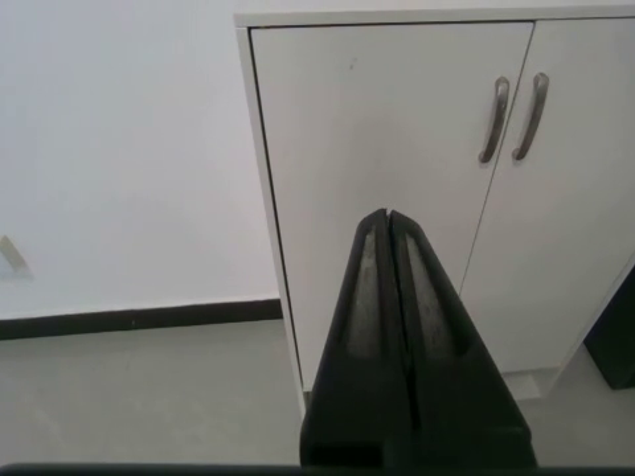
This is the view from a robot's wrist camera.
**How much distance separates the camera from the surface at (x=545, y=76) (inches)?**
17.4

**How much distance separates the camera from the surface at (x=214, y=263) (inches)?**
41.2

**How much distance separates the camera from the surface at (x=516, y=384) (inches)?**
38.2

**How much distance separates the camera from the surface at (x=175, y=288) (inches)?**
43.1

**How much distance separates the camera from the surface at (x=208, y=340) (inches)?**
45.2

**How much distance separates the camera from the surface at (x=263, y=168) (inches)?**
19.1

